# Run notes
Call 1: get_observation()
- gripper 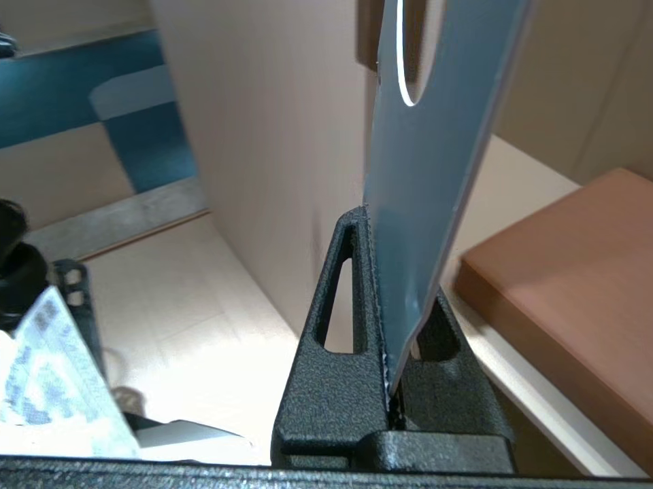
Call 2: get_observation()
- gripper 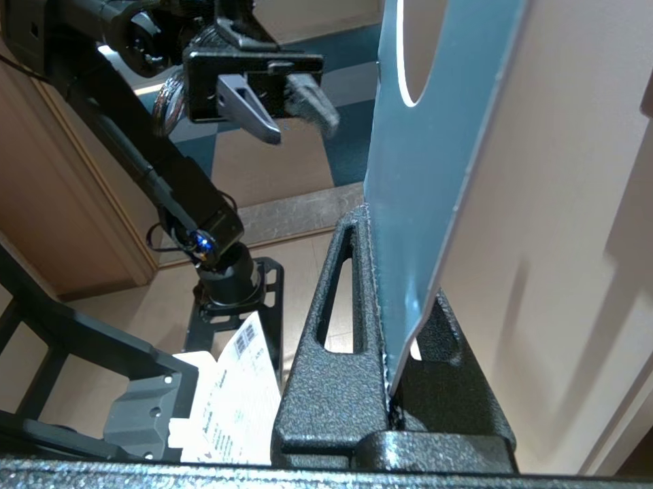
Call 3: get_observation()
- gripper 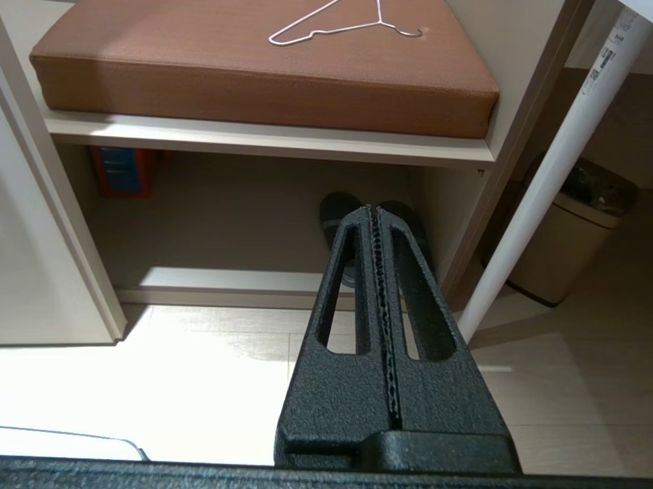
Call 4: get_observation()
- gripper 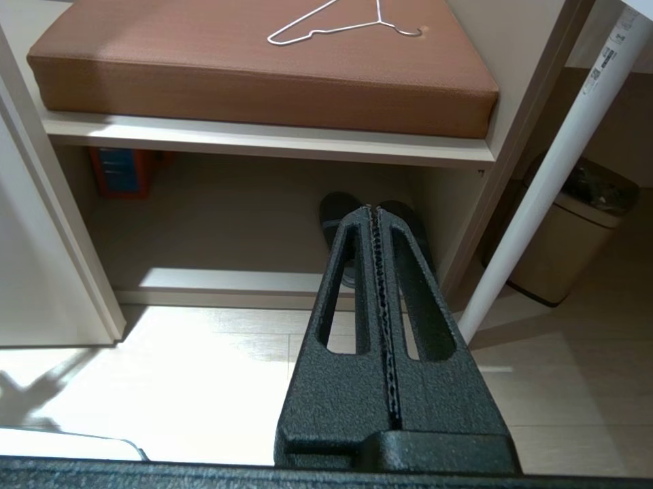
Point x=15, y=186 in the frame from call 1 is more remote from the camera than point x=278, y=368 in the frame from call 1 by 39.7 cm.
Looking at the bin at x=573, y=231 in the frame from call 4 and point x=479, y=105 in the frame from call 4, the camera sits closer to point x=479, y=105 in the frame from call 4.
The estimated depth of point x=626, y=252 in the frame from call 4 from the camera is 113.0 cm.
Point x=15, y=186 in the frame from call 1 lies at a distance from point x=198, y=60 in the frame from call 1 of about 104.4 cm.
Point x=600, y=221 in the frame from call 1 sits 70.7 cm from the camera.
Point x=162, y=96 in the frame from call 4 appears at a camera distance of 64.0 cm.
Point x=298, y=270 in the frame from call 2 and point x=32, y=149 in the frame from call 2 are 80.4 cm apart.
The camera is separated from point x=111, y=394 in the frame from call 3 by 79.3 cm.
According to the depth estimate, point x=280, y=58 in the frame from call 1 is 59.6 cm from the camera.
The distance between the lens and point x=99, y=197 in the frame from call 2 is 128.8 cm.
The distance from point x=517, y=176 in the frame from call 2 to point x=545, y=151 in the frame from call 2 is 8.3 cm.
